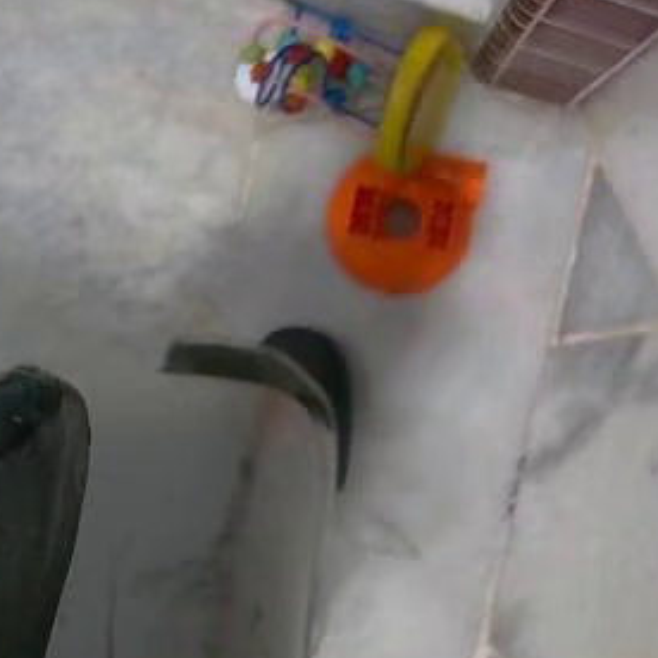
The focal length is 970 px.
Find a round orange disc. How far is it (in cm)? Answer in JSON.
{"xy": [399, 227], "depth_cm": 59.5}
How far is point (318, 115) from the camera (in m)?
0.605
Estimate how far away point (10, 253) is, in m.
0.628
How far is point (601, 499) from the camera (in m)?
0.624
